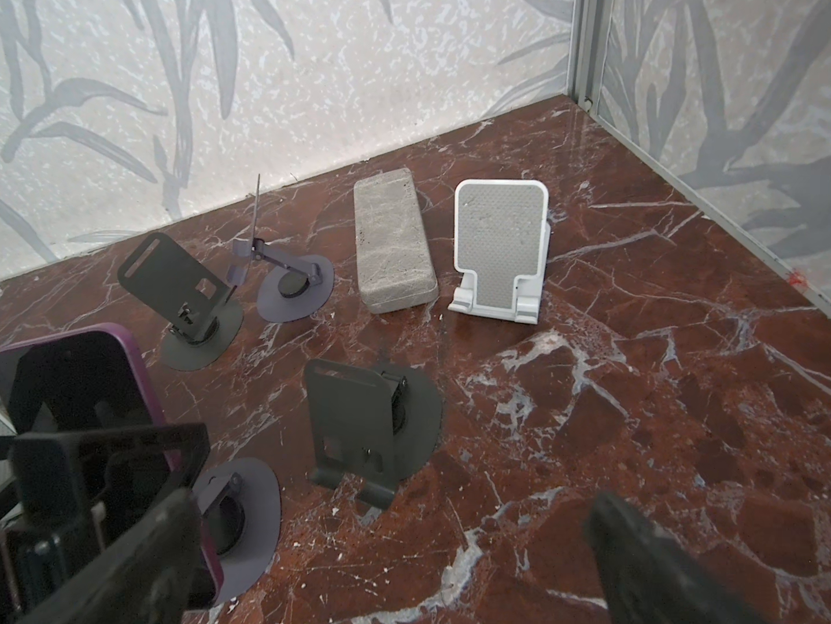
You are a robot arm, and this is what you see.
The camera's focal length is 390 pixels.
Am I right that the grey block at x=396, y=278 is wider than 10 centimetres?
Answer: No.
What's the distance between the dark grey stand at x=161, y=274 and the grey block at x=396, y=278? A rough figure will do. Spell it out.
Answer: Twenty centimetres.
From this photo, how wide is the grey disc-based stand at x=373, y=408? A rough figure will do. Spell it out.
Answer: Nine centimetres.
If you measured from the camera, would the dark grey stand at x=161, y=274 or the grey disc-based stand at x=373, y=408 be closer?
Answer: The grey disc-based stand.
